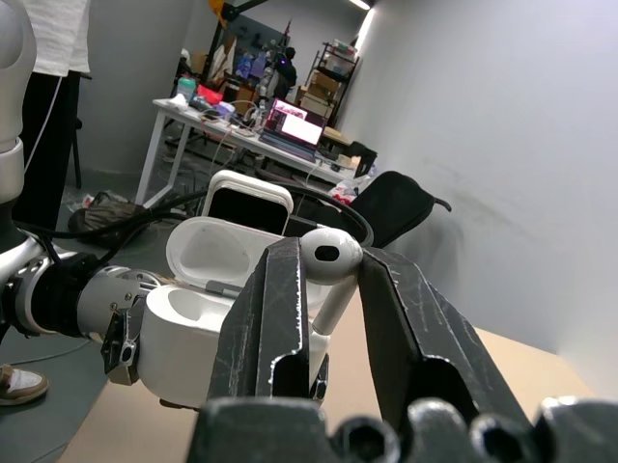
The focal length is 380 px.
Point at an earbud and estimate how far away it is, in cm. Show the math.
Location: (331, 255)
Opposite edges: (326, 228), (338, 281)
Span in the image = sqrt((338 - 326)^2 + (281 - 228)^2) = 54 px
Real span: about 1.5 cm
Distance = focal length * real span / span in the image = 380 * 1.5 / 54 = 10.6 cm
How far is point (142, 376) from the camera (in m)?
0.160
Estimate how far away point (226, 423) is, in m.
0.045
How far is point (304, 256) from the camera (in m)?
0.098
